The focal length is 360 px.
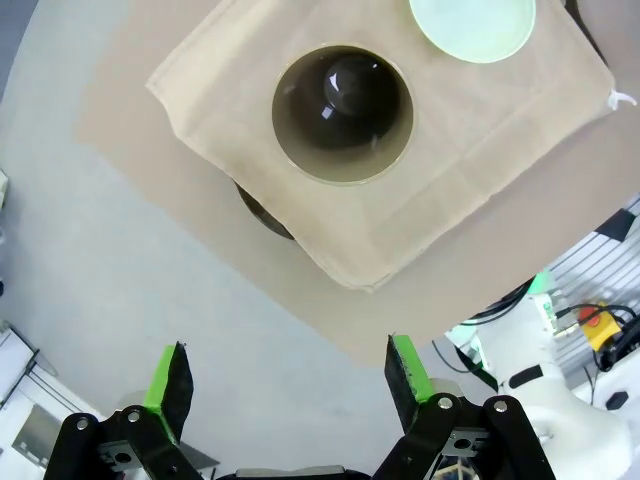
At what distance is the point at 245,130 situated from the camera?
36.9cm

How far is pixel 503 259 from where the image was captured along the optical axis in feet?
1.374

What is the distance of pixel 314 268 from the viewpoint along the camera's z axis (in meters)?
0.466

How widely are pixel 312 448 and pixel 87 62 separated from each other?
104.51 inches

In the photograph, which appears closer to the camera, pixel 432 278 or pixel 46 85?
pixel 432 278

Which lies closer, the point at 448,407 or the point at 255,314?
the point at 448,407

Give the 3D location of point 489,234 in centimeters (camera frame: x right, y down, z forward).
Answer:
(21.4, -1.6, 40.4)

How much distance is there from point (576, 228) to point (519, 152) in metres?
0.154

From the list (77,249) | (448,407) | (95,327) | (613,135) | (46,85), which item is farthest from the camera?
(95,327)

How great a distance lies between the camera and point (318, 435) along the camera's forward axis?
222.2 cm

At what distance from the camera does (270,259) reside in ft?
1.535

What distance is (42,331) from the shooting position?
2.133 meters

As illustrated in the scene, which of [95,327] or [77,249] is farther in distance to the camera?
[95,327]

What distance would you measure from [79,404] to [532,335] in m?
3.452

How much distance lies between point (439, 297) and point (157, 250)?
1.377 m

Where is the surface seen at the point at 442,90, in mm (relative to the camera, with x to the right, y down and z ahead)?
(128, -155, 319)

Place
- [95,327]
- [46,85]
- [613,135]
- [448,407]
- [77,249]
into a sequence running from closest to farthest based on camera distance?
1. [448,407]
2. [613,135]
3. [46,85]
4. [77,249]
5. [95,327]

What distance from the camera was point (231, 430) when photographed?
2.354 meters

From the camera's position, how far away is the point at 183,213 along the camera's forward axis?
44.8cm

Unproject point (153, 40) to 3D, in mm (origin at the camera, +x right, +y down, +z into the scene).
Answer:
(-177, -230, 330)

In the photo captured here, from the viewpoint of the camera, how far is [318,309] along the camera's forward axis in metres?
0.504

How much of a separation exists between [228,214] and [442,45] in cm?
30.7

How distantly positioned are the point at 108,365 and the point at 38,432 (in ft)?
3.966
